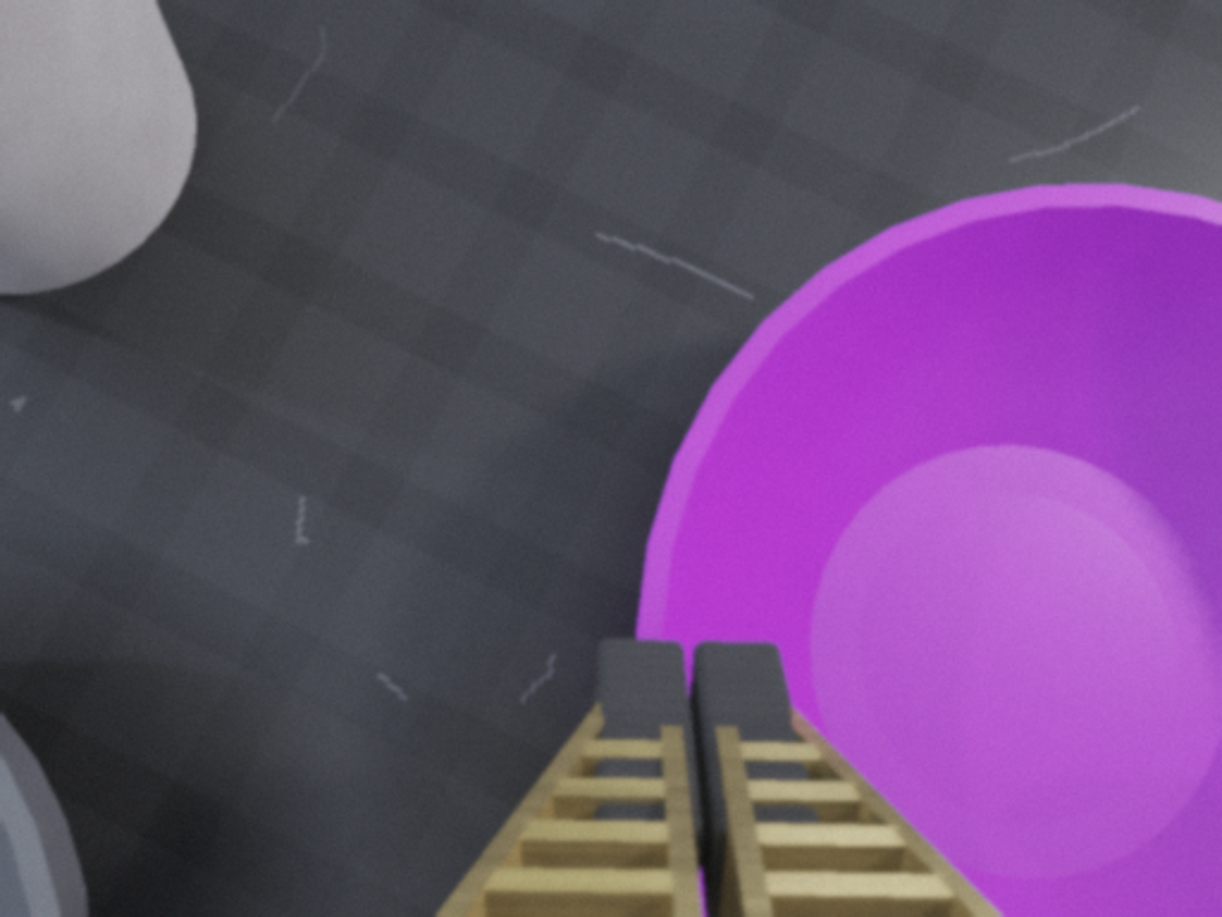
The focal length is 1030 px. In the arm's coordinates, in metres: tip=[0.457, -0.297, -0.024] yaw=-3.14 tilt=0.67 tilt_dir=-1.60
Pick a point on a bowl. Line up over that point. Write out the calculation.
Bowl: at (989, 538)
Going straight down, the gripper lands at: (672, 680)
Offset right in the image ≈ 0.054 m
Offset up in the image ≈ 0.022 m
Image right, in the arm's axes = (cos(yaw), sin(yaw)) = (cos(-3.14), sin(-3.14)) = (-1.000, -0.002)
Image up, in the arm's axes = (-sin(yaw), cos(yaw)) = (0.002, -1.000)
Move = offset right × image right + offset up × image up = 0.054 × (-1.000, -0.002) + 0.022 × (0.002, -1.000) = (-0.054, -0.022) m
New position = tip + move = (0.457, -0.297) + (-0.054, -0.022) = (0.403, -0.319) m
Distance to move = √((-0.054)² + (-0.022)²) = 0.058 m
Already lined up (within 0.02 m)? 0.058 ≥ 0.02, so no
